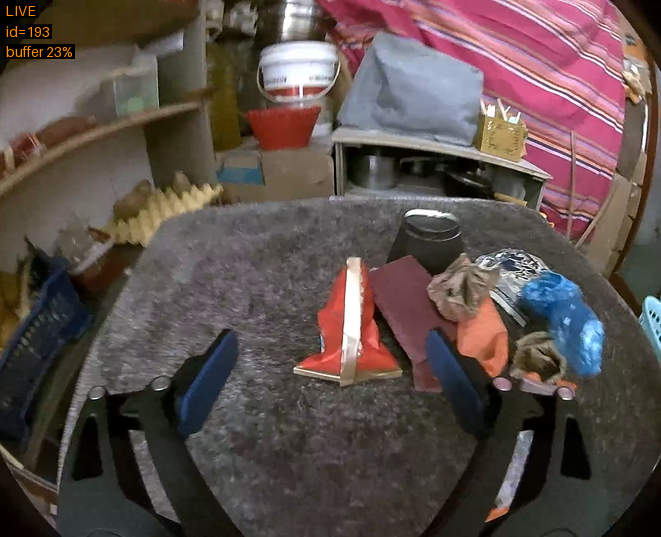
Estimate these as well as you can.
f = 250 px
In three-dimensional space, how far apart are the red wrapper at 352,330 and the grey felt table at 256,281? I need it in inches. My estimate is 5.4 inches.
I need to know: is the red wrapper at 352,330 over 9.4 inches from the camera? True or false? False.
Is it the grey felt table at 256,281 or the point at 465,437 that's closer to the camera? Looks like the point at 465,437.
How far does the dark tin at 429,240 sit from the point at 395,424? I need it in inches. approx 5.9 inches
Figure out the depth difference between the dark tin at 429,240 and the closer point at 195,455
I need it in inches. Around 3.6 inches, I think.
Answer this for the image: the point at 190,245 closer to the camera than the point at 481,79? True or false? True.
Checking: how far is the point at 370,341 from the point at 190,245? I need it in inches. That's roughly 10.6 inches.
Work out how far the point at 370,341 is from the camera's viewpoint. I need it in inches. I'd say 6.8 inches.
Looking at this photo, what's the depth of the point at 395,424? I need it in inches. Somewhere near 5.7 inches.
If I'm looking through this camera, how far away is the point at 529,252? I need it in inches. Estimated at 11.9 inches.
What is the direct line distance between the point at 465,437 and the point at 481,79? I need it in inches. approx 36.7 inches
